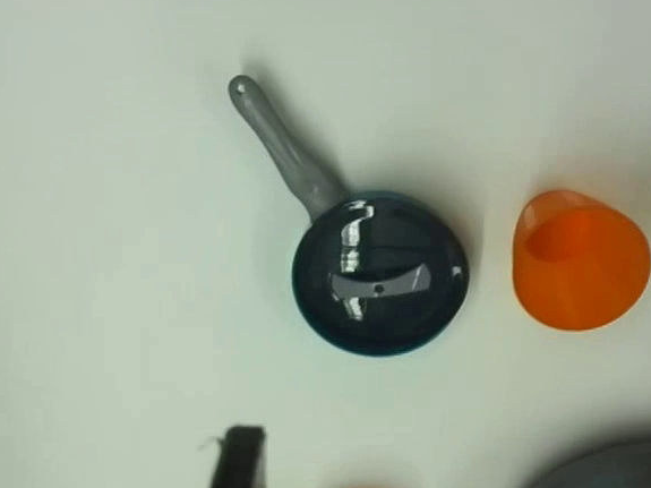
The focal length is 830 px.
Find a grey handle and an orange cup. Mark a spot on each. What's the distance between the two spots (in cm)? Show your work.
Grey handle: pixel (314, 185), depth ≈ 52.8 cm
Orange cup: pixel (580, 247), depth ≈ 54.8 cm
Difference in the image plane ≈ 17.9 cm
Depth difference = 54.8 − 52.8 = 2.0 cm
Straight-line distance = √(difference in the image plane² + depth difference²) = √(17.9² + 2.0²) = 18.0 cm
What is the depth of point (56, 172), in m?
0.562
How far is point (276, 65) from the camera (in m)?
0.519
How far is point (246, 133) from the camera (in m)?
0.540
